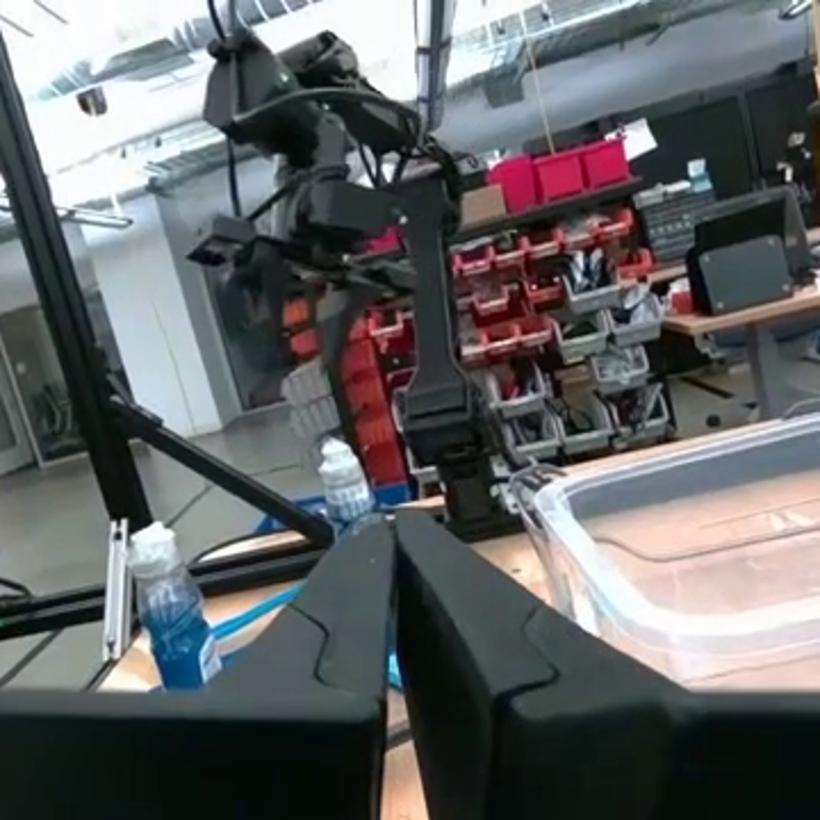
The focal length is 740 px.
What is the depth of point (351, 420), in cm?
288.3
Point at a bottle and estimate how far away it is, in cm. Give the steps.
Pixel: (167, 593)
Edge pixels: (143, 615), (201, 597)
Size in the image = sqrt((201 - 143)^2 + (615 - 597)^2) = 61 px
Real size: about 3.8 cm
Distance from the camera = focal length * real size / size in the image = 740 * 3.8 / 61 = 46.1 cm
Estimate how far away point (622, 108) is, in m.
4.535
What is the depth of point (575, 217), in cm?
223.1
